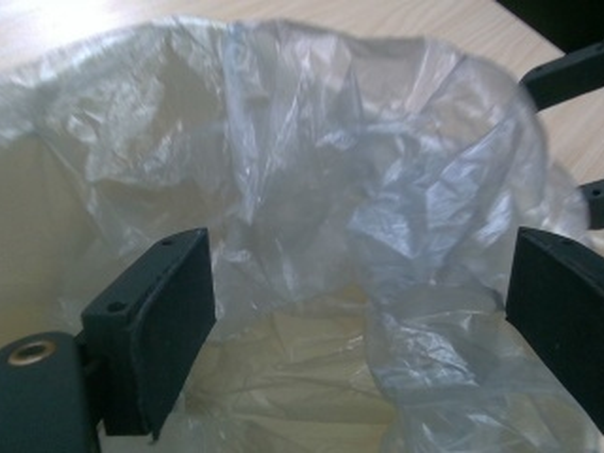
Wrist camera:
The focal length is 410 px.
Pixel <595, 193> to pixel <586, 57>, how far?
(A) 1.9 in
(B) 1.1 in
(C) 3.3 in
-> C
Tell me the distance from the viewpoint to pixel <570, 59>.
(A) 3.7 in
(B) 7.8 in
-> B
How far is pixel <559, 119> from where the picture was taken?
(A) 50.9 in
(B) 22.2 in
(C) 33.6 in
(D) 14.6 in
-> D
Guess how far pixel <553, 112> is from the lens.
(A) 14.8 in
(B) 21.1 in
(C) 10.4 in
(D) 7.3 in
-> A
